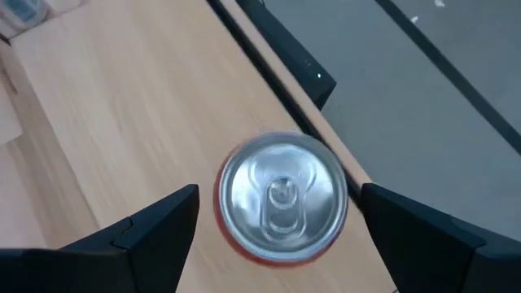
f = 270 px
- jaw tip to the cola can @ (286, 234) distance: 21 mm.
